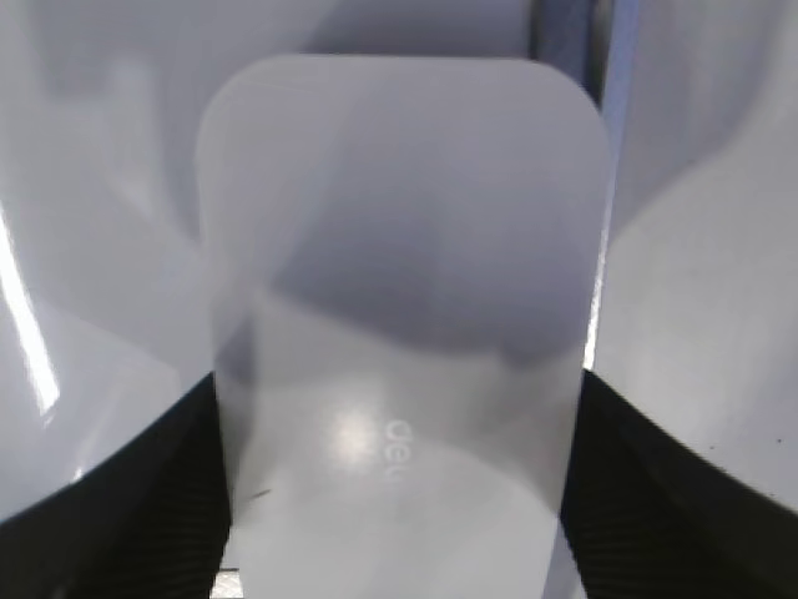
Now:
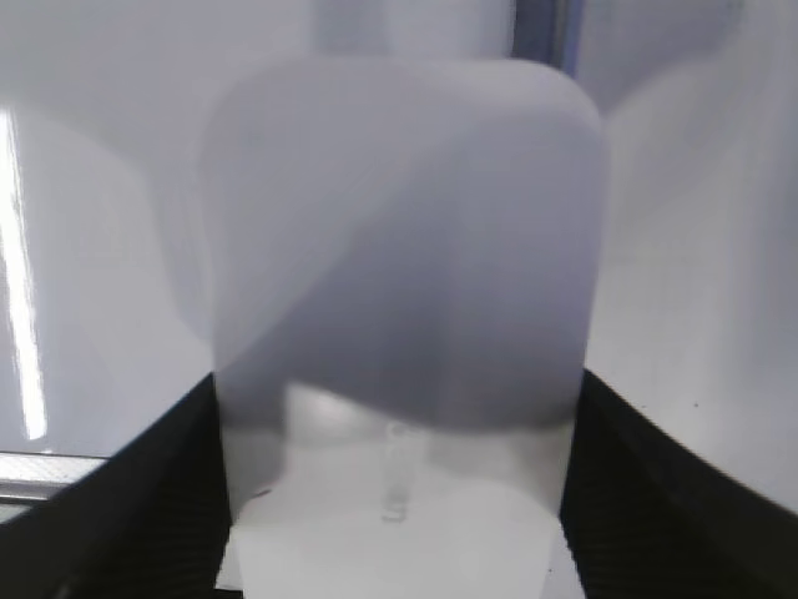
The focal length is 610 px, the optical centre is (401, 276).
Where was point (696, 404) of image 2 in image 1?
[782, 444]
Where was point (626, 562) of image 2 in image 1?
on the gripper
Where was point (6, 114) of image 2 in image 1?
out of view
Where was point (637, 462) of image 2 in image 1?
on the gripper
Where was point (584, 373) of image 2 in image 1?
on the gripper
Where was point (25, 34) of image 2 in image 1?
out of view
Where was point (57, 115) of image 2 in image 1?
out of view
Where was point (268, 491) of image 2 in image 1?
moved
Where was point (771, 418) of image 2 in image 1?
out of view
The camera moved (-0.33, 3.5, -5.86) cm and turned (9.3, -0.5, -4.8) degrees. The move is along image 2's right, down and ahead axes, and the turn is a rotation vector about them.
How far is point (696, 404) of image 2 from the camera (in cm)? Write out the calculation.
Match in image 1: (782, 444)
Lens distortion: small
Corrected for the turn = (782, 444) rotated by (-9.3, 0.5, 4.8) degrees = (794, 593)
Disparity in y = 593 - 404 = 189 px
Pixels from centre = 593 - 276 = 317 px
Depth = (focal length * move down - pixels from centre * move ahead) / disparity = (610 * 3.5 - 317 * (-5.86)) / 189 = (2135 - (-1857.62)) / 189 = 3992.62 / 189 = 21.1 cm
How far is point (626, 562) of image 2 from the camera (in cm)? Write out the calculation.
Match in image 1: it moves with the camera, so can't triangulate
Estimated depth ~ 8.6 cm
